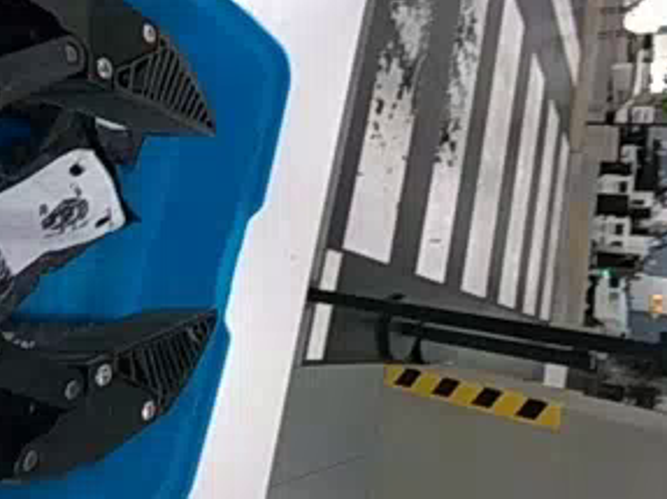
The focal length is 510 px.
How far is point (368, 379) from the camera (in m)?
2.20
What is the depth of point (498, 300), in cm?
395.2
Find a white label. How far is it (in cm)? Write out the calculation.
Location: (56, 210)
Endpoints: (35, 174), (70, 245)
Size in pixels = sqrt((70 - 35)^2 + (245 - 174)^2) = 79 px
Physical size ≈ 4.3 cm
Distance from the camera = focal length * physical size / size in pixels = 510 * 4.3 / 79 = 27.8 cm
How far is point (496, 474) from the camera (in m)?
2.01
